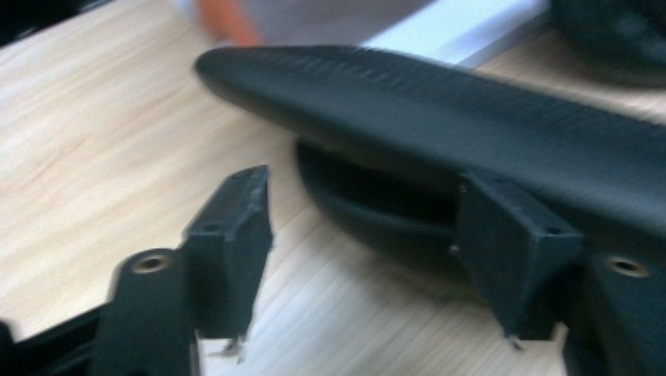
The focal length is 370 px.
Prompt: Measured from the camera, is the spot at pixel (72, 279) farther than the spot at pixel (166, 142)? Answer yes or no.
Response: No.

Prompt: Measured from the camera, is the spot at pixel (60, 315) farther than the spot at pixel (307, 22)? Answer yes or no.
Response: No.

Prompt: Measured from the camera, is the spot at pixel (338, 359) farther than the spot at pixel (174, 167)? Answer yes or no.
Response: No.

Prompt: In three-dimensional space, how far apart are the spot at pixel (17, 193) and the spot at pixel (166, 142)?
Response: 9.7 centimetres.

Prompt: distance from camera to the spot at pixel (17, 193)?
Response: 23.0 centimetres.

